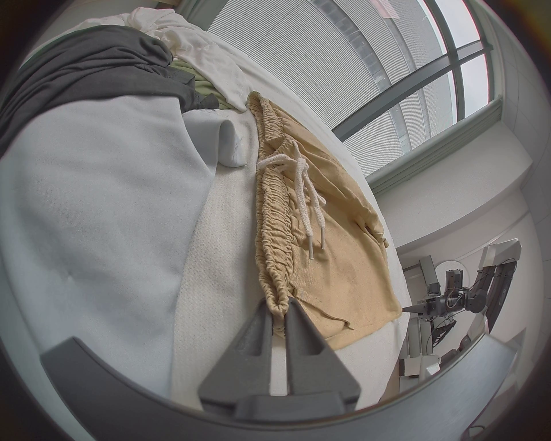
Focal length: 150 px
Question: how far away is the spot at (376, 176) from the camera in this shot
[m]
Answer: 1.503 m, roughly.

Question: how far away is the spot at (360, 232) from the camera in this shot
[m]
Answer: 0.271 m, roughly.

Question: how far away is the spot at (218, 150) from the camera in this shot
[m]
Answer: 0.110 m, roughly.

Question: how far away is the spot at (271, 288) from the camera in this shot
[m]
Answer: 0.080 m, roughly.

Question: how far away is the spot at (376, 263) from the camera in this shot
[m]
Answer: 0.274 m, roughly.

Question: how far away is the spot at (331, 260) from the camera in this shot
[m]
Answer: 0.171 m, roughly.

